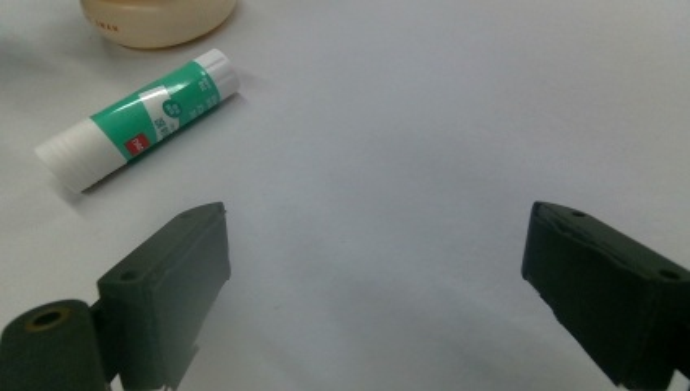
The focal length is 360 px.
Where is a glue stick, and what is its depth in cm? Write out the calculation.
Location: (85, 152)
Endpoints: (53, 172), (229, 66)
Apparent size = √((229 − 53)² + (172 − 66)²) = 205 px
Actual size ≈ 9.3 cm
Depth = focal length × actual size / apparent size = 360 × 9.3 / 205 = 16.3 cm
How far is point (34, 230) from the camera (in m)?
0.157
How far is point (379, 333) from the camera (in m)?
0.123
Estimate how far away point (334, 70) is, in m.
0.211
